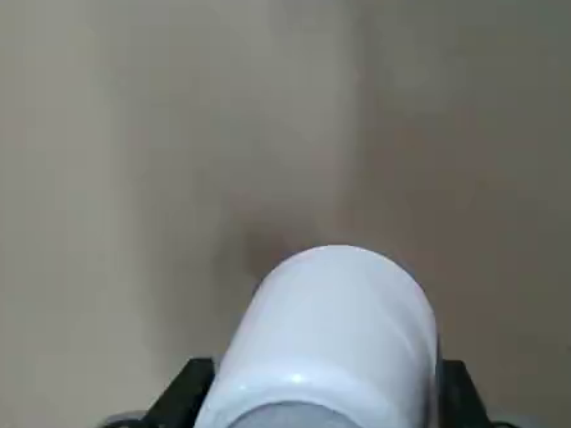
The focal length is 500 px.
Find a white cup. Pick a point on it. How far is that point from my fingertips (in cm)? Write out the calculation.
Where the fingertips would meet: pixel (329, 378), depth ~ 15.6 cm
White cup: pixel (311, 424), depth ~ 10.8 cm
Ahead = object depth - fingertip depth = 10.8 - 15.6 = -4.8 cm
Right of the fingertips ~ -0.1 cm
Down from the fingertips ~ -0.5 cm
Straight-line distance = sqrt(ahead**2 + right**2 + down**2) = sqrt((-4.8)**2 + (-0.1)**2 + (-0.5)**2) = 4.8 cm
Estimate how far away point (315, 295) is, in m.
0.130
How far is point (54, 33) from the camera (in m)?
0.187
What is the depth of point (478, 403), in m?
0.119
